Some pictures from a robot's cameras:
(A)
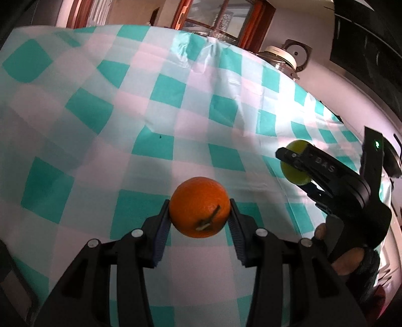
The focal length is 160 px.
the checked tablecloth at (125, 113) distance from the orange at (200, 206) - 16 cm.
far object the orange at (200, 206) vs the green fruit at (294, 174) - The green fruit.
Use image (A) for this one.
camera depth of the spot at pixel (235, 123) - 30 cm.
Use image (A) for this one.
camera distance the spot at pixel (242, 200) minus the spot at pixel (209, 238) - 5 cm.
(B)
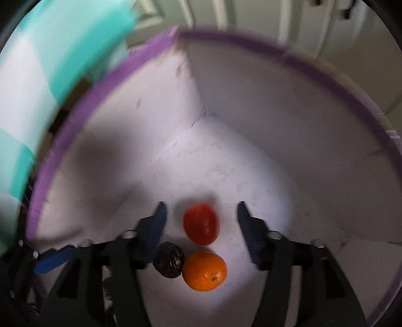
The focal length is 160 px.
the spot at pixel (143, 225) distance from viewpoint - 8 cm.
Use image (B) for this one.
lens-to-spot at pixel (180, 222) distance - 15 cm.
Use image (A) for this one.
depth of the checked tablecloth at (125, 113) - 18 cm.
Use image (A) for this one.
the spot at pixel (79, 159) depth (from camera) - 13 cm.
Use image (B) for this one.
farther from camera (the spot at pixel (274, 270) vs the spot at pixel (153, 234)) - The spot at pixel (153, 234).
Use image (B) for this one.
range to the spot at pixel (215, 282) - 10 cm.
